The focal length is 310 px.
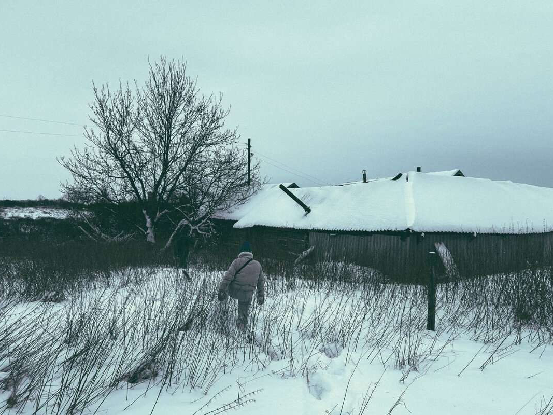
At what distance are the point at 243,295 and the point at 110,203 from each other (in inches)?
631

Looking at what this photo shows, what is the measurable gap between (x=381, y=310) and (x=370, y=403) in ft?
8.21

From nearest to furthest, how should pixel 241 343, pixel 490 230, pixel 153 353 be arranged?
1. pixel 153 353
2. pixel 241 343
3. pixel 490 230

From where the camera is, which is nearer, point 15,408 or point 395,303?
point 15,408

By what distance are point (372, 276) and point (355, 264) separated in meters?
2.40

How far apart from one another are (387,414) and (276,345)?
6.02 feet

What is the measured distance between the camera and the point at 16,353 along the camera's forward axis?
352cm

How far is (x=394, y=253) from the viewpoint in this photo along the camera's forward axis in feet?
36.8

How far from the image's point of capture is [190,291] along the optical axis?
600 centimetres

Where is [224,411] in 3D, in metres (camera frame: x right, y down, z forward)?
(-0.47, 1.86, 2.85)

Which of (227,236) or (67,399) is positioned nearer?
(67,399)

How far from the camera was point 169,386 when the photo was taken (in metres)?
3.23

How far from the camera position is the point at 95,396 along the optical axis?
282cm

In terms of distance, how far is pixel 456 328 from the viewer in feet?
17.5

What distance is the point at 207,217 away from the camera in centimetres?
1913

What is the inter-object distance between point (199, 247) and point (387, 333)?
15598 millimetres

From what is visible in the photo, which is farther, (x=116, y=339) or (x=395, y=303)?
(x=395, y=303)

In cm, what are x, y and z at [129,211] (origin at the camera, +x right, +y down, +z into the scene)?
(-855, 24, 1855)

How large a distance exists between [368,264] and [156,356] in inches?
354

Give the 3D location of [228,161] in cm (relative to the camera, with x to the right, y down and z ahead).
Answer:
(-285, -274, 1873)

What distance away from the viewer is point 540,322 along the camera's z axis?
204 inches

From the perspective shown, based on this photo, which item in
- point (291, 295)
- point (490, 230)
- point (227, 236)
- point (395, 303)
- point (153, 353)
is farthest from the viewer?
point (227, 236)

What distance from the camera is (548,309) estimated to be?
5305mm
